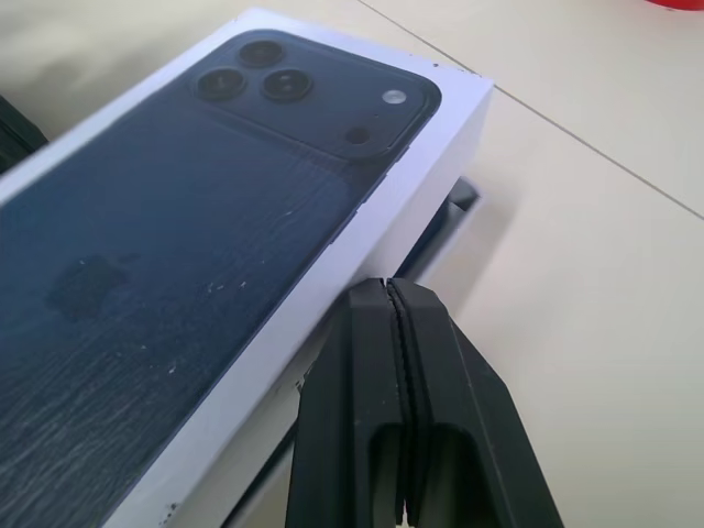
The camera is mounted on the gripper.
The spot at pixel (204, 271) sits 9.1 centimetres from the camera.
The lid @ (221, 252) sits 9.4 centimetres from the camera.
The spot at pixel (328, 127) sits 11.6 centimetres from the camera.
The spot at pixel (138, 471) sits 7.1 centimetres from the camera.
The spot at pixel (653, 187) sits 21.9 centimetres from the camera.
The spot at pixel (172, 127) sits 11.9 centimetres from the camera.
